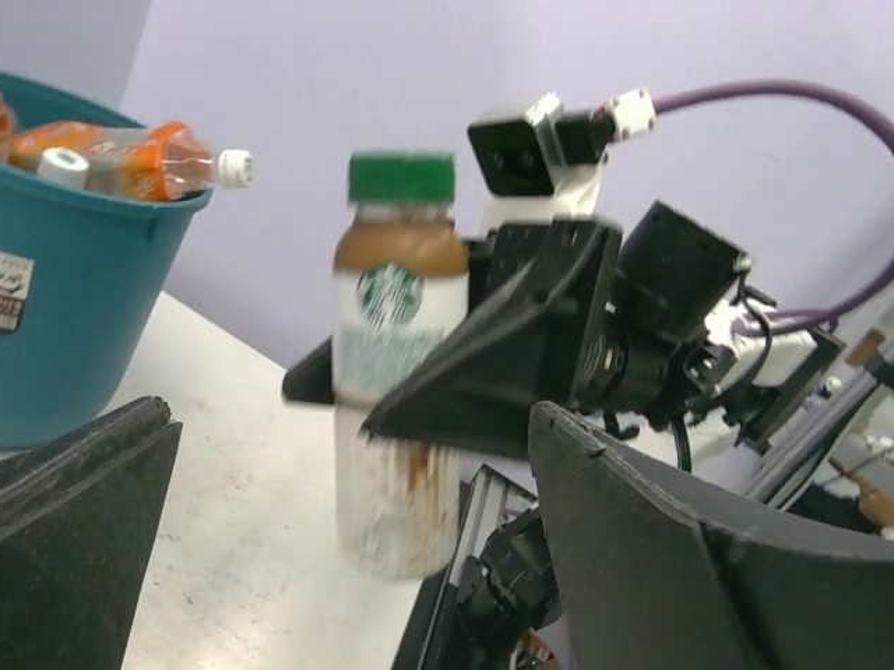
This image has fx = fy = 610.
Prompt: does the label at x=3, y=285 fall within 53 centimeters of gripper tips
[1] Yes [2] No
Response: 1

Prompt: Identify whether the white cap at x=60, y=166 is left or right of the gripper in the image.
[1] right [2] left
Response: 2

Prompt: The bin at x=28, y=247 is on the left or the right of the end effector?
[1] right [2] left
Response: 2

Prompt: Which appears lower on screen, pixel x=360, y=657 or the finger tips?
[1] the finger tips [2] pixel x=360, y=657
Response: 2

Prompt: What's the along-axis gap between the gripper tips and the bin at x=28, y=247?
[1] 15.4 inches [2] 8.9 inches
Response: 2

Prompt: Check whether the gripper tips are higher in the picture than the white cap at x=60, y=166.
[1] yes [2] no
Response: 2

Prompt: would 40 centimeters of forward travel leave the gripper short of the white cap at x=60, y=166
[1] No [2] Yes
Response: 1

